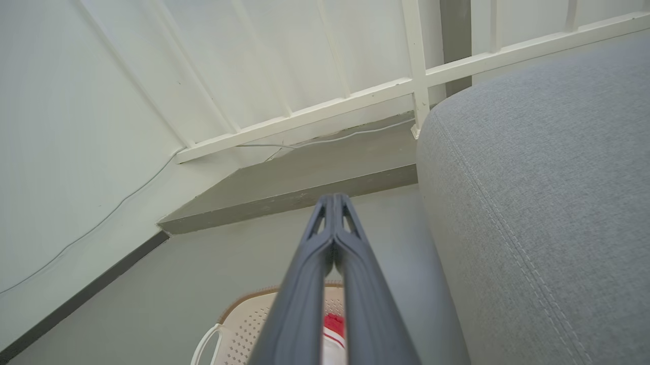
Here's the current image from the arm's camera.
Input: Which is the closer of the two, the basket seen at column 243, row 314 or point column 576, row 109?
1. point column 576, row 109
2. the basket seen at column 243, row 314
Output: 1
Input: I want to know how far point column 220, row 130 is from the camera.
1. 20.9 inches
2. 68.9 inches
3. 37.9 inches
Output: 3
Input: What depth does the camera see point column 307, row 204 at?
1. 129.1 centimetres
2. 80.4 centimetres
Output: 2
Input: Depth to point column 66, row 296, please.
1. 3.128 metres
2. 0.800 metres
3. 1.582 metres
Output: 2
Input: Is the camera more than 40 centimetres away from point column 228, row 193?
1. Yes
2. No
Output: 1
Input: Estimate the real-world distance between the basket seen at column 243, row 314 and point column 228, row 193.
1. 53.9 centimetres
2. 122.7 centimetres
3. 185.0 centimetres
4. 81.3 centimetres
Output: 1
